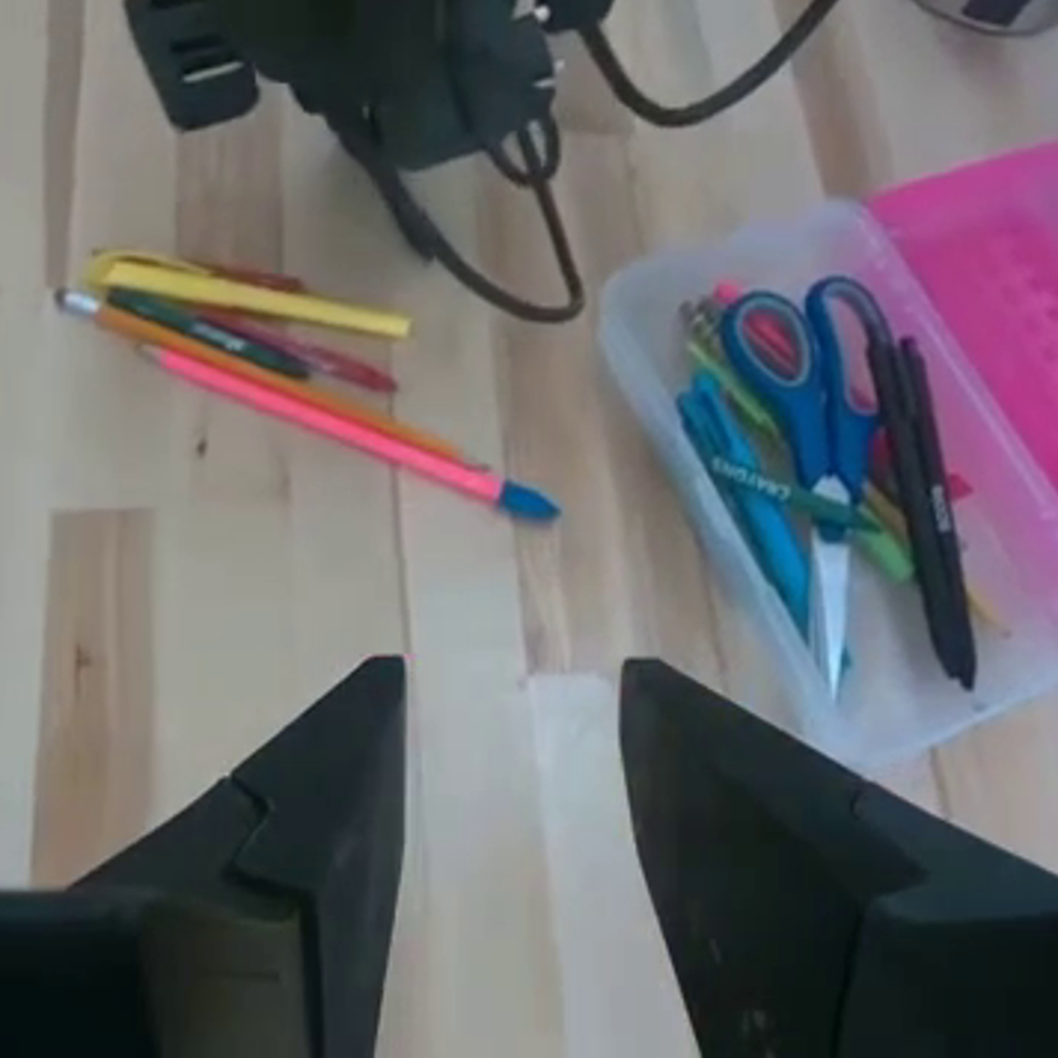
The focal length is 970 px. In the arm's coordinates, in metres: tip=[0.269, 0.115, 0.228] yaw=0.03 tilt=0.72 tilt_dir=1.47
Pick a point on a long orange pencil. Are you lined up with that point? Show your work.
Long orange pencil: pixel (75, 301)
Where the gripper would land if lowered straight down: (371, 824)
Gap right in the image ≈ -0.127 m
Gap up in the image ≈ 0.203 m
Image right, in the arm's axes = (cos(yaw), sin(yaw)) = (cos(0.03), sin(0.03)) = (1.000, 0.030)
Image up, in the arm's axes = (-sin(yaw), cos(yaw)) = (-0.030, 1.000)
Move = gap right * image right + gap up * image up = -0.127 * (1.000, 0.030) + 0.203 * (-0.030, 1.000) = (-0.133, 0.199) m
New position = tip + move = (0.269, 0.115) + (-0.133, 0.199) = (0.136, 0.314) m
Length of the move = sqrt((-0.133)^2 + 0.199^2) = 0.239 m
Lined up (within 0.02 m)? 0.239 >= 0.02, so no
